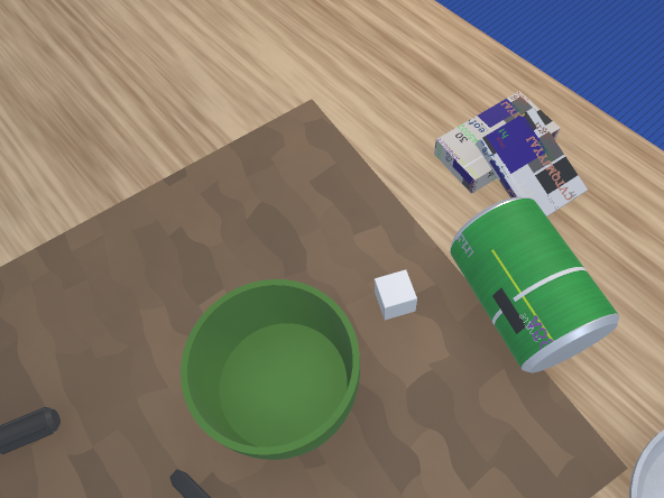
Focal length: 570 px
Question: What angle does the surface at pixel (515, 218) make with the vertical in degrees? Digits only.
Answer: 87

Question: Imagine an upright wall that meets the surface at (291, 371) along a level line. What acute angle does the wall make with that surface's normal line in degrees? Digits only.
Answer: 0

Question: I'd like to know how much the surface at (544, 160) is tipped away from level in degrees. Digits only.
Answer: 21

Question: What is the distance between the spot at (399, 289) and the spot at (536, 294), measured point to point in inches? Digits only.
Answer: 4.0

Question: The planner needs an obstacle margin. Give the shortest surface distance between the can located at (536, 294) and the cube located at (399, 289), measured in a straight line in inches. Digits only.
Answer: 1.4

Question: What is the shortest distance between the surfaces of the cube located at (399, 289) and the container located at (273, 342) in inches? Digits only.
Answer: 1.4

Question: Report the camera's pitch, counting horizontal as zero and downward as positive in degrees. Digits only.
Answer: 61

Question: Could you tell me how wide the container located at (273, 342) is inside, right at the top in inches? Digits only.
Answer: 4.3

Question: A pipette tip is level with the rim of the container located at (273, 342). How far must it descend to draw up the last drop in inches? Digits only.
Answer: 2.3

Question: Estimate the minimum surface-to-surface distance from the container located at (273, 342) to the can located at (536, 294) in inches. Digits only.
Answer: 3.8

